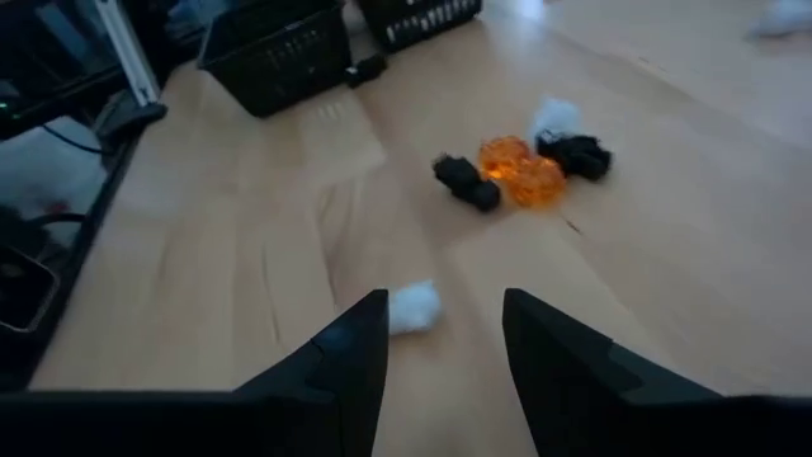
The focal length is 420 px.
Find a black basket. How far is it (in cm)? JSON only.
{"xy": [274, 50], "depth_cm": 28.3}
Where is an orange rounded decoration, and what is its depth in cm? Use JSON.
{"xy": [530, 175], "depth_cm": 17.3}
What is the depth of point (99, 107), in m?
0.512
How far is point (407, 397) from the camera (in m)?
0.133
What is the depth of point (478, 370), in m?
0.132
